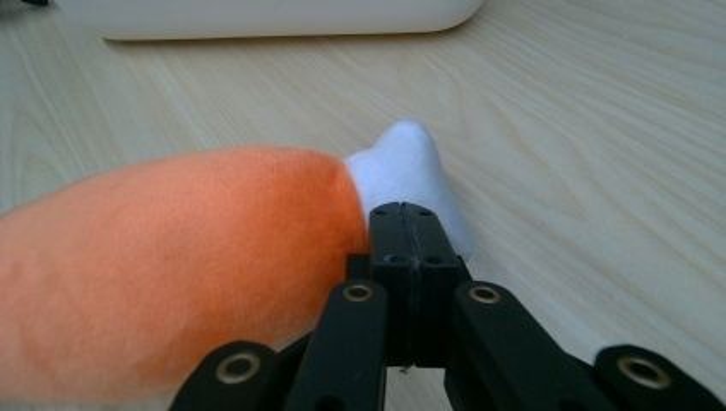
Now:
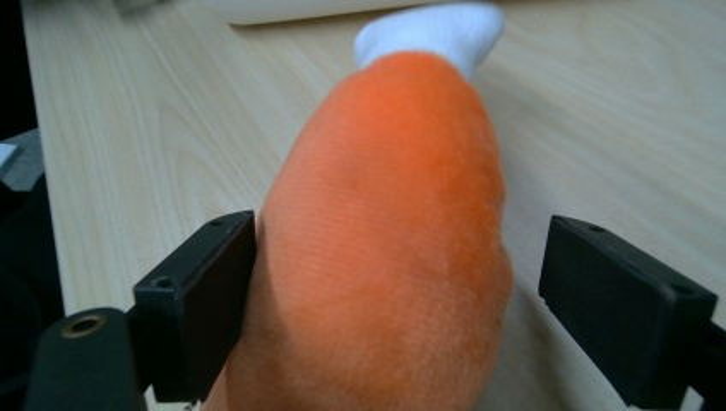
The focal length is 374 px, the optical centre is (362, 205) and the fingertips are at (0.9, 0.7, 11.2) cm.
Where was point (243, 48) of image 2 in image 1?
[113, 62]
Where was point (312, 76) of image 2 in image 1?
[173, 92]
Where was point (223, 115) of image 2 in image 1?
[81, 123]
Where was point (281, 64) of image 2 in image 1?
[147, 79]
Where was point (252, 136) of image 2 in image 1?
[106, 144]
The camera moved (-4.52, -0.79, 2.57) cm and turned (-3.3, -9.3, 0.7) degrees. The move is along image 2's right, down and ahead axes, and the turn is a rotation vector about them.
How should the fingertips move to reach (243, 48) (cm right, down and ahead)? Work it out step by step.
In image 1: (113, 62)
Lens distortion: small
Without the rotation = (113, 62) rotated by (3.3, 9.3, -0.7) degrees = (187, 53)
Shift in x = 187 - 243 = -56 px
Pixels from centre = 187 - 362 = -175 px
Depth = (focal length · move right - pixels from centre · move ahead) / shift = (374 · (-4.52) - (-175) · 2.57) / (-56) = (-1690.48 - (-449.75)) / (-56) = -1240.73 / (-56) = 22.2 cm
Right of the camera = (x - centre x) · depth / focal length = (243 - 362) · 22.2 / 374 = -7.1 cm
Down from the camera = (y - centre y) · depth / focal length = (48 - 205) · 22.2 / 374 = -9.3 cm
From the fingertips = (right, down, depth) - fingertips = (-7.1, -9.3, 22.2) - (0.9, 0.7, 11.2) = (-8.0, -10.0, 11.0) cm
Would closing now pinch that exact spot? no
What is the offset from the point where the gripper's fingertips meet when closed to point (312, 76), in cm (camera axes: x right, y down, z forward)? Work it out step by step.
In image 1: (173, 92)
Lens distortion: small
Without the rotation = (173, 92) rotated by (3.3, 9.3, -0.7) degrees = (240, 78)
Shift in x = 240 - 312 = -72 px
Pixels from centre = 240 - 362 = -122 px
Depth = (focal length · move right - pixels from centre · move ahead) / shift = (374 · (-4.52) - (-122) · 2.57) / (-72) = (-1690.48 - (-313.54)) / (-72) = -1376.94 / (-72) = 19.1 cm
Right of the camera = (x - centre x) · depth / focal length = (312 - 362) · 19.1 / 374 = -2.6 cm
Down from the camera = (y - centre y) · depth / focal length = (76 - 205) · 19.1 / 374 = -6.6 cm
From the fingertips = (right, down, depth) - fingertips = (-2.6, -6.6, 19.1) - (0.9, 0.7, 11.2) = (-3.5, -7.3, 7.9) cm
Would closing now pinch that exact spot? no
